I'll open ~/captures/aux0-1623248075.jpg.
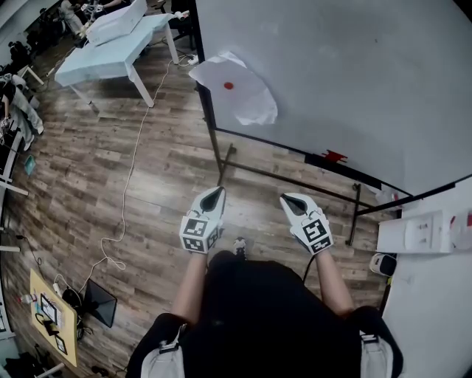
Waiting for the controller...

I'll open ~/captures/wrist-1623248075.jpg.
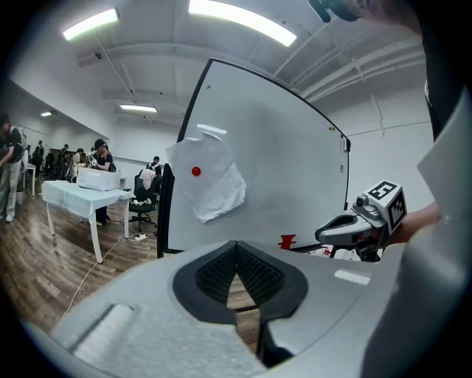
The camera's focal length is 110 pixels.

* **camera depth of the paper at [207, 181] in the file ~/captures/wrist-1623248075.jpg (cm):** 39
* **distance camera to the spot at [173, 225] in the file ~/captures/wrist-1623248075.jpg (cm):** 37
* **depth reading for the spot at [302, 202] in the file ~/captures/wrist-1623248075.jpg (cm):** 54
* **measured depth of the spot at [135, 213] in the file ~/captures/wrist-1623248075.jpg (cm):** 206
